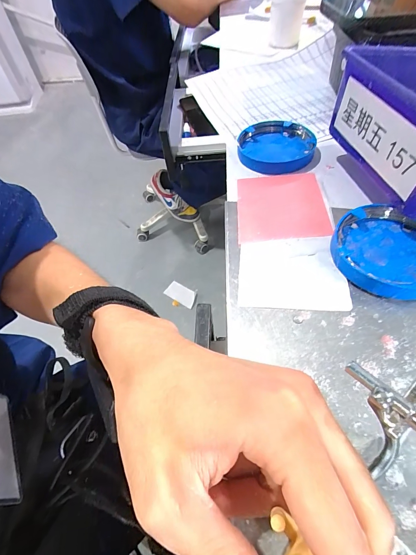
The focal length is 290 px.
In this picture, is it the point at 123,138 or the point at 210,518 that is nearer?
the point at 210,518

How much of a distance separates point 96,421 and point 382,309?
33.2 cm

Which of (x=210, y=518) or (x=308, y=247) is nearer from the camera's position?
(x=210, y=518)

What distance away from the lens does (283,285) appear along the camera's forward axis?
0.206m

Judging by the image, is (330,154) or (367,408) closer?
(367,408)

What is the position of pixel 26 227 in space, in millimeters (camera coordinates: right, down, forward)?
(-166, -46, 263)

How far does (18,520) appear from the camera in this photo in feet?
0.880

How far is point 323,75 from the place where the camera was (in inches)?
15.98

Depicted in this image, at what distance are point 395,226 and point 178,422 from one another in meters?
0.218

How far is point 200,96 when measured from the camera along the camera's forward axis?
40.5 centimetres

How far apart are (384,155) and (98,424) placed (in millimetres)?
398

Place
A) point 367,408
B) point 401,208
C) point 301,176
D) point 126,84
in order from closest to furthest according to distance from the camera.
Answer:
point 367,408 → point 401,208 → point 301,176 → point 126,84

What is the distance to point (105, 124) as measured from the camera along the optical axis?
1.001 m

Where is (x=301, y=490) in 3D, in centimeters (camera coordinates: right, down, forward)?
(2.8, 6.4, 8.7)

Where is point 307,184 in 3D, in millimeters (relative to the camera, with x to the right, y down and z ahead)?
(92, -87, 269)

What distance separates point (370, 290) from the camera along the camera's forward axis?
19.1cm

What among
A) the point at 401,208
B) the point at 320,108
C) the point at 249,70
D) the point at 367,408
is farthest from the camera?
the point at 249,70

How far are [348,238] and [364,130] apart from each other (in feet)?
0.295

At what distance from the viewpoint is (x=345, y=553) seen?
81 millimetres

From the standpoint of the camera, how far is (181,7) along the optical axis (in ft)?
2.347

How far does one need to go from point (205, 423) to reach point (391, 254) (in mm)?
184

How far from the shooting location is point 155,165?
1505 mm

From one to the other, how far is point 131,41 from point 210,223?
0.800 metres
